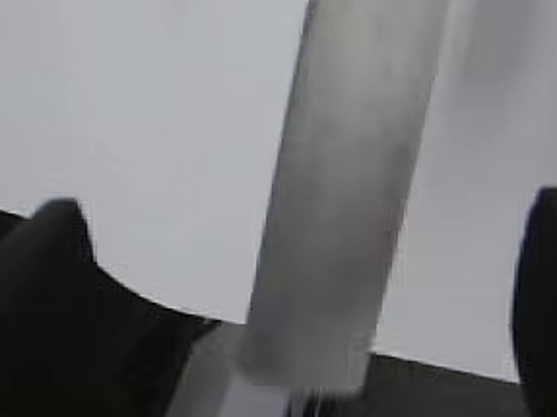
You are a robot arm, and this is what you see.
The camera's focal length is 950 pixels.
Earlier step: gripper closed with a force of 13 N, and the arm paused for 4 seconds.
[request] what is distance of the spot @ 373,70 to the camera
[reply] 12.1 cm
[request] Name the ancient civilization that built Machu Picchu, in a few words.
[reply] The Inca
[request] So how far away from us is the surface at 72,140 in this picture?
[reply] 29.7 cm
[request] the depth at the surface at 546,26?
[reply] 26.0 cm
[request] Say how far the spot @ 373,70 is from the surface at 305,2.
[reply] 15.0 cm
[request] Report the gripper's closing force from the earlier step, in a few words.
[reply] 13 N
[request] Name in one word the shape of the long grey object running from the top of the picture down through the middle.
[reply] Strip
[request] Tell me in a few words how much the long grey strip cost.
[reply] Can't tell from the photo.
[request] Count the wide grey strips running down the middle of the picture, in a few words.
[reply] Just one strip.
